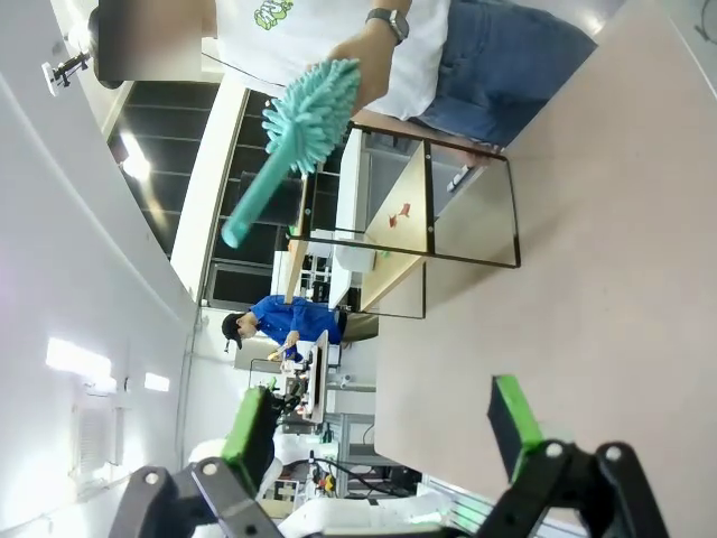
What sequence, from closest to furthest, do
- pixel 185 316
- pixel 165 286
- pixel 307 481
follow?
pixel 307 481 → pixel 165 286 → pixel 185 316

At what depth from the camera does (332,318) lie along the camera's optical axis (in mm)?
2828

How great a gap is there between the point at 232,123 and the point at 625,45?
6916mm

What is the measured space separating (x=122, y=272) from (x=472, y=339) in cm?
331.2

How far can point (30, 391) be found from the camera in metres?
1.72

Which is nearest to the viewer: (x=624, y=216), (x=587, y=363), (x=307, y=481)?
(x=624, y=216)

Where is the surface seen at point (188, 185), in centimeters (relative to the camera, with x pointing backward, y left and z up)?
(-593.3, 271.1, 147.0)

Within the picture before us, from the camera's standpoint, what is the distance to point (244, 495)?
0.280 feet

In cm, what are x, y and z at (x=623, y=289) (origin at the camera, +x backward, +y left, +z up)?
(-38.1, -29.4, -1.3)

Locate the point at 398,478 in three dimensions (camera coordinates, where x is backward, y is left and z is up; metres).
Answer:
(-2.444, -0.263, -1.330)

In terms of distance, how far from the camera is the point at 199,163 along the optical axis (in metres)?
6.08

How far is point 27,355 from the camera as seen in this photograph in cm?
170.8

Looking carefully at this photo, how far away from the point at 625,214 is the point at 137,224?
3.76 meters

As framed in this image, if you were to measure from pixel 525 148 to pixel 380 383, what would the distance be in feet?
2.94

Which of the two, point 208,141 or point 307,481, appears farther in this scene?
point 208,141

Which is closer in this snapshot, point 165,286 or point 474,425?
point 474,425

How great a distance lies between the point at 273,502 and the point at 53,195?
2825mm

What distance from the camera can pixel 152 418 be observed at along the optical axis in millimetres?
4031

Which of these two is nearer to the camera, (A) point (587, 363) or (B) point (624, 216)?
(B) point (624, 216)

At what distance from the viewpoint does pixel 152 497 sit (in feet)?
0.27

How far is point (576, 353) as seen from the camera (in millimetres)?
447

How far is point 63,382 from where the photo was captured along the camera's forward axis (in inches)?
83.59

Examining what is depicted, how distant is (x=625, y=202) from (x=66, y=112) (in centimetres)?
260.2
